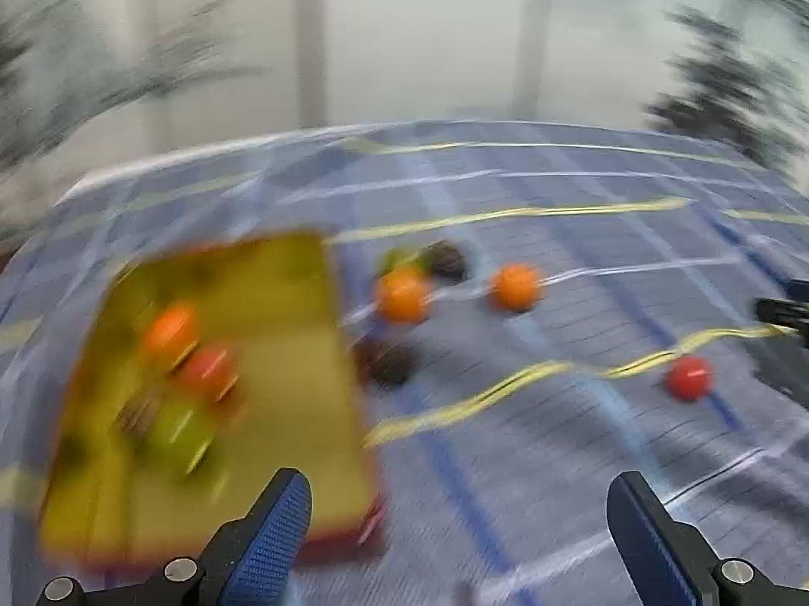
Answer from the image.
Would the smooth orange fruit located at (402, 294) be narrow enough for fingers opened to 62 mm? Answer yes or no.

yes

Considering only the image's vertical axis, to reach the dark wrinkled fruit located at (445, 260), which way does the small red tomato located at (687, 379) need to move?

up

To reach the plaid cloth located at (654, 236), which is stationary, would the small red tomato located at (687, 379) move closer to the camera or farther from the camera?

farther

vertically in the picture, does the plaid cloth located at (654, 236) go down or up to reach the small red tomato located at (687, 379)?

down

